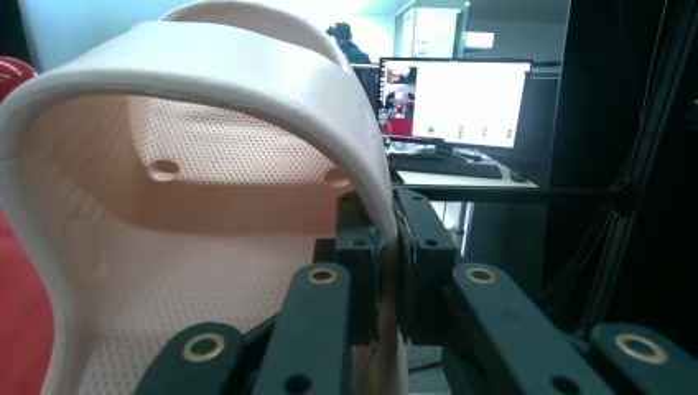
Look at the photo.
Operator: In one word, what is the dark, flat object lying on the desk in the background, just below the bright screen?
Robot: Keyboard
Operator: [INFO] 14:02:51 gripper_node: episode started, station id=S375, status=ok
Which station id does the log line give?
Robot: S375
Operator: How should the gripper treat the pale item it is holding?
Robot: Hold its thin edge firmly enough not to drop it, but without squashing it out of shape.
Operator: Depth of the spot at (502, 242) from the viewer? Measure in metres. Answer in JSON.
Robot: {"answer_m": 1.65}
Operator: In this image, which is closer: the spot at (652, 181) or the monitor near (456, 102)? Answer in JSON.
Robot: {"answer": "spot at (652, 181)"}
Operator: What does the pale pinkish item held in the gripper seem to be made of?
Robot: Soft foam or rubber
